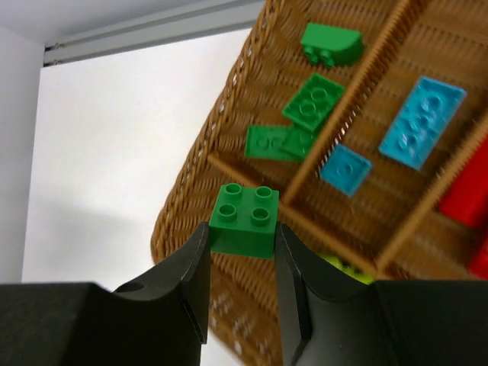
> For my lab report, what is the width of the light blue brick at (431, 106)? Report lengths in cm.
3.4 cm
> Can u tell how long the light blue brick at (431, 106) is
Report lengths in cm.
6.5 cm
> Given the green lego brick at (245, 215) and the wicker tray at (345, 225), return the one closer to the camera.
the green lego brick
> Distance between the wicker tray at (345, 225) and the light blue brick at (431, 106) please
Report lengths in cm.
11.7 cm
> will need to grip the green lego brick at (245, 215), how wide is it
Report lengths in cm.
3.1 cm
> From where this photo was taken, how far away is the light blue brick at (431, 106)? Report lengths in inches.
8.8 in
